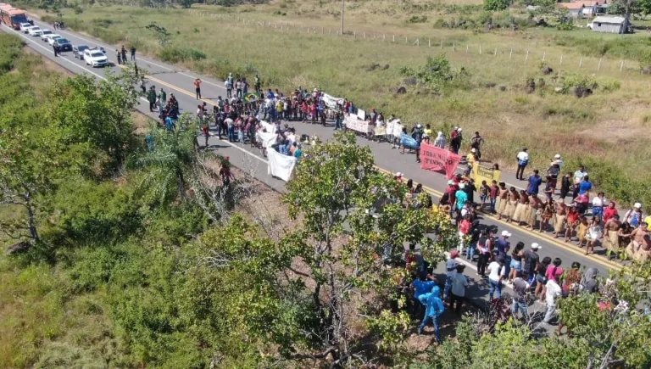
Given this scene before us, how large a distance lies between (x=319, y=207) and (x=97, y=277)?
8.91m

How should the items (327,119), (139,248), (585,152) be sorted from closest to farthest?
(139,248)
(585,152)
(327,119)

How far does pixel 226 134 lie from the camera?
82.3 feet

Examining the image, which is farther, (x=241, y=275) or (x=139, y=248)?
(x=139, y=248)

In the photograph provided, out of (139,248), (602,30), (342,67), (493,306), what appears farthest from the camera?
(602,30)

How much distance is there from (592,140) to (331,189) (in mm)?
18272

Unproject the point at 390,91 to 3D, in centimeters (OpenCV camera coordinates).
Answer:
(414, -596, 3362)

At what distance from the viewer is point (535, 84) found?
3334 cm

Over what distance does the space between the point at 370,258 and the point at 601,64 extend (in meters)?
36.9

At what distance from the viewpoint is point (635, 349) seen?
762cm

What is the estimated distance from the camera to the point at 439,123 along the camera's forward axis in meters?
26.4

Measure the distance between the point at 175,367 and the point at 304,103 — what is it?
16.8 metres

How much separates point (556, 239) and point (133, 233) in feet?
44.1

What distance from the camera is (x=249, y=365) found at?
10039mm

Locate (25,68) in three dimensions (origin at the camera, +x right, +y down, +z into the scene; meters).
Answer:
(-23.46, -9.09, 41.22)

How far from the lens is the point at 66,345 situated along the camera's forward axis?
13086mm

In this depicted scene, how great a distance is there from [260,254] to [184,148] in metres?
9.99

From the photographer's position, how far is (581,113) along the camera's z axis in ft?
89.9

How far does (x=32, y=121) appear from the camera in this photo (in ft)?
91.0

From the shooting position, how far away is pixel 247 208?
1805 centimetres

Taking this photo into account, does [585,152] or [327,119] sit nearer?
[585,152]

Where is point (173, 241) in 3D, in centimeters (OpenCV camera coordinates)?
(-496, 185, 1716)

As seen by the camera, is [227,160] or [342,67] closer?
[227,160]
